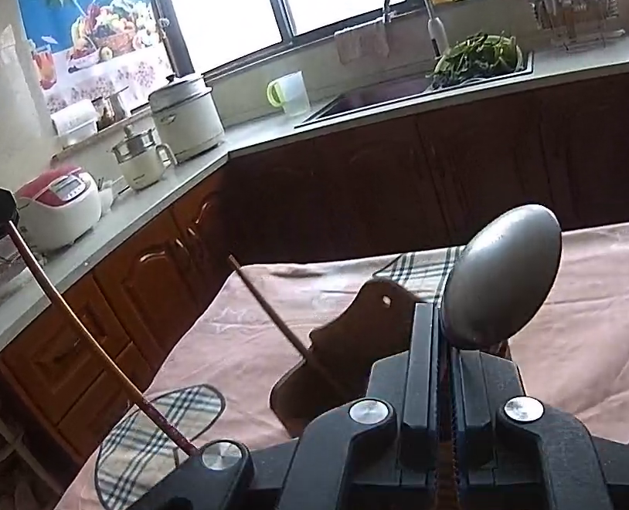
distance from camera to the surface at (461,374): 9.4 centimetres
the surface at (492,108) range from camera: 123.3 centimetres
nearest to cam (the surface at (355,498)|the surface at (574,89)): the surface at (355,498)
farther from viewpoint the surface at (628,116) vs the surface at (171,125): the surface at (171,125)
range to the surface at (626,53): 106.9 centimetres
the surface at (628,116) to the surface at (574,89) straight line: 17.6 centimetres
